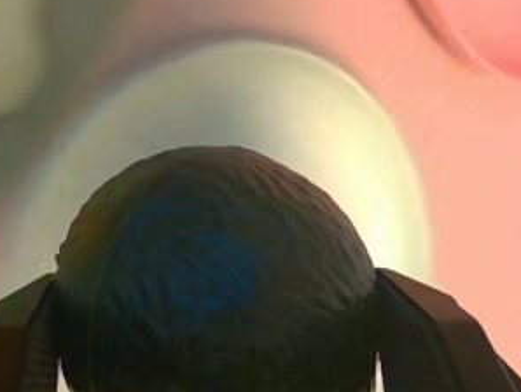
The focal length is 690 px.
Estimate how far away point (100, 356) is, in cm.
10.7
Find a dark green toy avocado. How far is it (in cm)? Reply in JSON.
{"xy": [215, 296], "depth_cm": 10.2}
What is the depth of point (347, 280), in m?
0.111
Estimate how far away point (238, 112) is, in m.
0.245
